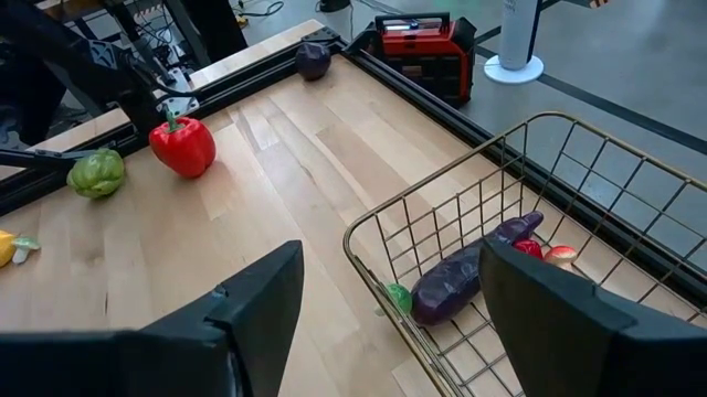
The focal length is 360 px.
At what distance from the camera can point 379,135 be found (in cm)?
52.0

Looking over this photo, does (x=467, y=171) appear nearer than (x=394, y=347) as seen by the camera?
No

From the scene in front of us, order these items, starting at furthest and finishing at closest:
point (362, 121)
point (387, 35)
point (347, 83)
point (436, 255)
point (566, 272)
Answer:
point (387, 35) > point (347, 83) > point (362, 121) > point (436, 255) > point (566, 272)

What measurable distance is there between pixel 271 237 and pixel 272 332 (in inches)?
14.43

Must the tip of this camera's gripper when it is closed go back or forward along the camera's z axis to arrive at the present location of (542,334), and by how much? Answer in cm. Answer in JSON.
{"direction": "back", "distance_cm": 3.4}

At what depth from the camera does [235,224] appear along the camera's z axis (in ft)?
1.52

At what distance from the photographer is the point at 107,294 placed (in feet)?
1.41

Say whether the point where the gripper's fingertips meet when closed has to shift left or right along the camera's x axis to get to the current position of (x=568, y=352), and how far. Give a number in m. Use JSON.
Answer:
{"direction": "right", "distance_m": 0.030}

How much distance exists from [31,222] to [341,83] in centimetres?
53.7

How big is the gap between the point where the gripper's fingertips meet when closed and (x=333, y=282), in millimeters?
283

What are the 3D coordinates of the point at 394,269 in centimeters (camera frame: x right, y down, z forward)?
(4.3, 7.4, 37.7)

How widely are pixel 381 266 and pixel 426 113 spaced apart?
0.26 metres

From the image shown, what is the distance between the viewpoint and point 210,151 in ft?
1.72

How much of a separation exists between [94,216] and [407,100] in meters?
0.50

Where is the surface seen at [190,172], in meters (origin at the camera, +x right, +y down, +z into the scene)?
(-0.237, -0.038, 0.519)

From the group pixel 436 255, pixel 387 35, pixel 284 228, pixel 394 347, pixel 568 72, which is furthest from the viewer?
pixel 568 72

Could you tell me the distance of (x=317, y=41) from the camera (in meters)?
0.71

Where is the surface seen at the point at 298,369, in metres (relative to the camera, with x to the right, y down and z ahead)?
(-0.051, 0.157, 0.329)

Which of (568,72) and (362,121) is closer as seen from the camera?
(362,121)

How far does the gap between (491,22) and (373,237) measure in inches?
100.17

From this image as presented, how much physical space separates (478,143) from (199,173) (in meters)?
0.39

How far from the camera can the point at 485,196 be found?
1.363ft

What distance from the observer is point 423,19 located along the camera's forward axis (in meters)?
1.61

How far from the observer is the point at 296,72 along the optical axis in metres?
0.68

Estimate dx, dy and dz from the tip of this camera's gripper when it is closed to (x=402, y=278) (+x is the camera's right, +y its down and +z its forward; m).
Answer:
(0.039, 0.063, 0.260)

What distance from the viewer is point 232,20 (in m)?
2.25

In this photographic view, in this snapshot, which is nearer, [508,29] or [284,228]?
[284,228]
